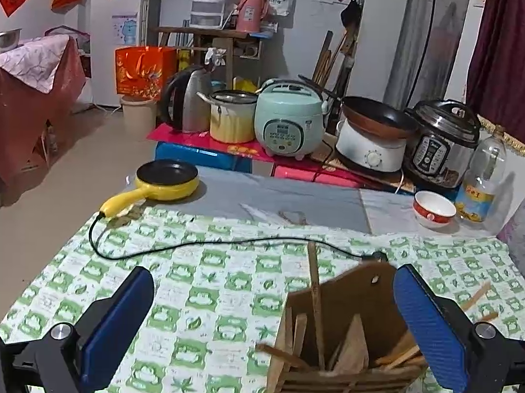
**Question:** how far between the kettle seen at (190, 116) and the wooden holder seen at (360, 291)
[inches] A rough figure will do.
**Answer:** 34 in.

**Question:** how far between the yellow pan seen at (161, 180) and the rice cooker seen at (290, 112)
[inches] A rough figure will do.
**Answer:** 16 in.

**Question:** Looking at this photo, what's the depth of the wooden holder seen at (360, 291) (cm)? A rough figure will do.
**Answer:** 25 cm.

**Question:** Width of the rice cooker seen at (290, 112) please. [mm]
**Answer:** 201 mm.

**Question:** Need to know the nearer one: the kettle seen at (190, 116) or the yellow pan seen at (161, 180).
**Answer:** The yellow pan.

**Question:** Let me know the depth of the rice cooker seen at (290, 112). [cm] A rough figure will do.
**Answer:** 82 cm.

